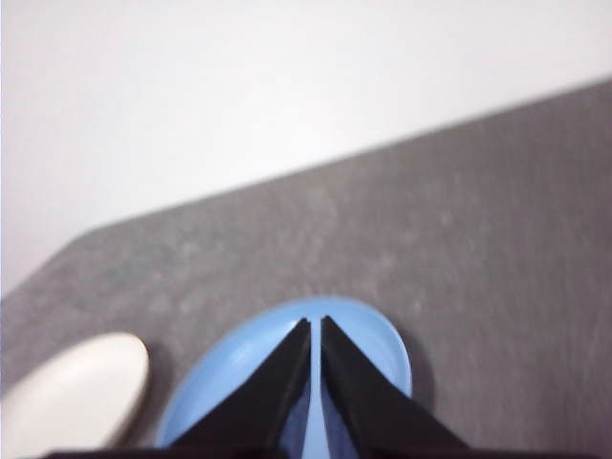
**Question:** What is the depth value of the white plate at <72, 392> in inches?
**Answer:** 18.0

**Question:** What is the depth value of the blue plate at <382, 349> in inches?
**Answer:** 13.3

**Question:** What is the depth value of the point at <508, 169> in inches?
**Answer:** 20.5

